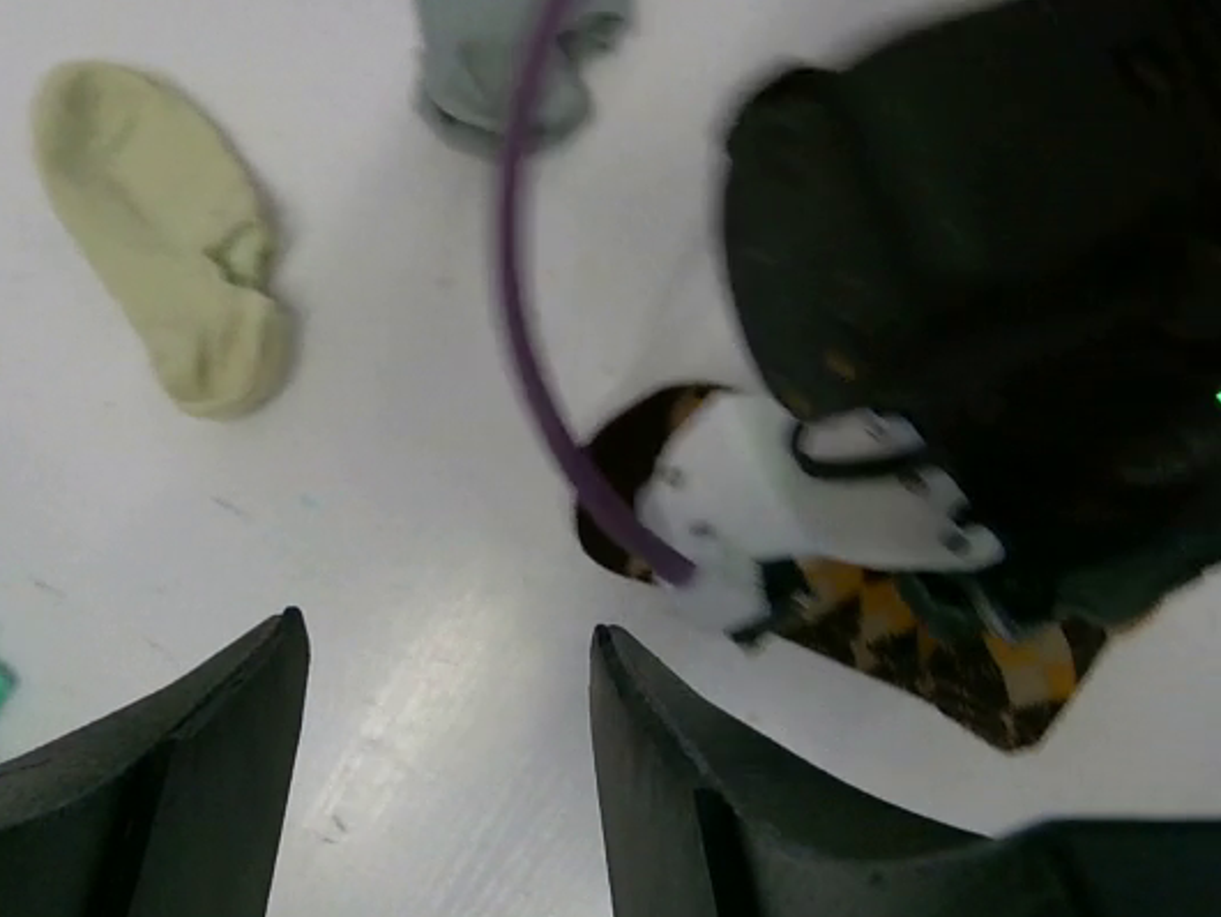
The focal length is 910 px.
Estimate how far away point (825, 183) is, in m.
0.131
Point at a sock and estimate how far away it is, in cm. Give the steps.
Position in the image: (150, 192)
Edges: (73, 64), (273, 390)
Size in pixels = √((273 - 73)² + (390 - 64)²) = 382 px
Real size ≈ 15.5 cm
Distance = focal length · real size / size in pixels = 910 · 15.5 / 382 = 36.9 cm
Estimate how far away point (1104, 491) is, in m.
0.200
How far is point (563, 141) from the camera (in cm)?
36.1
